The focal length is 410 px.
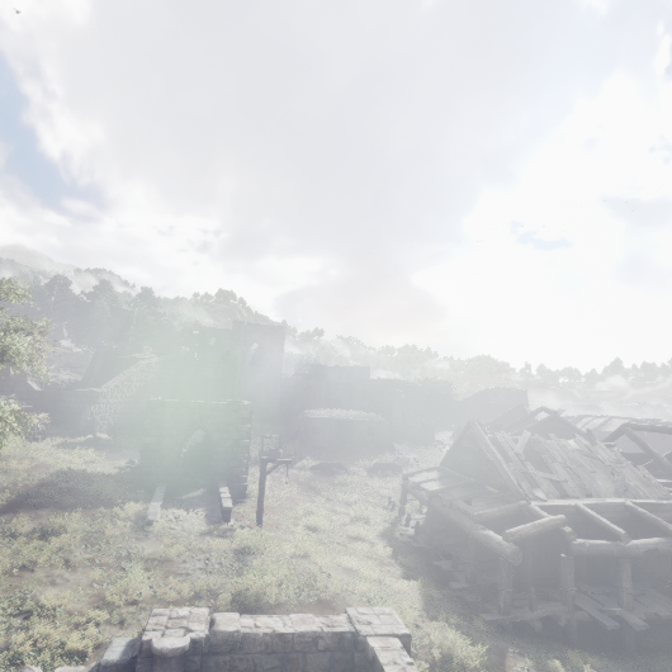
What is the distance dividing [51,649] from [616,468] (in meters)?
23.6

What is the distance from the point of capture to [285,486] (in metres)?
28.5

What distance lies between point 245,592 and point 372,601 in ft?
14.3

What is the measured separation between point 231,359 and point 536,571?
3466 centimetres

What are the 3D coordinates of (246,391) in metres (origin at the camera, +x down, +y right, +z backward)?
(6.28, -9.96, -44.65)

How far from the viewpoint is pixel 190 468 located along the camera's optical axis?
27580 mm

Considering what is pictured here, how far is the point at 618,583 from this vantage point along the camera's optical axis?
1506cm

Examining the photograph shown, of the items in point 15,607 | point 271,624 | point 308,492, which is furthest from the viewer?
point 308,492

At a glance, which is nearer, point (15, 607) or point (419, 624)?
point (15, 607)

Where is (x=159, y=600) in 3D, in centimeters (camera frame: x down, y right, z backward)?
(845, -564, -1271)

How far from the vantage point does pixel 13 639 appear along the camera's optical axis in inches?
391

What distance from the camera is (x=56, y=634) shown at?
1053cm

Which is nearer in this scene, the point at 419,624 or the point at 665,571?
the point at 419,624

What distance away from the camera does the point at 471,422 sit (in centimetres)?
2249

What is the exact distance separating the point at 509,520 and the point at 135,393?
106 ft

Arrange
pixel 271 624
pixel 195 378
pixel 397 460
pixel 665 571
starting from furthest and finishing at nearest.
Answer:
1. pixel 195 378
2. pixel 397 460
3. pixel 665 571
4. pixel 271 624

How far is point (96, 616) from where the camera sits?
1144 cm

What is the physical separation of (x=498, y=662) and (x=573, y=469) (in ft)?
35.6

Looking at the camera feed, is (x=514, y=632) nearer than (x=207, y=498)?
Yes

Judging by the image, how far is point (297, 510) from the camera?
23.6 meters

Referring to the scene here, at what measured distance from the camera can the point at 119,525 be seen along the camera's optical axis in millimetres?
16162

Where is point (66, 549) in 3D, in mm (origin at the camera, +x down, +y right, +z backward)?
(7781, -9761, -14417)

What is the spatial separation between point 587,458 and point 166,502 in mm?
21306
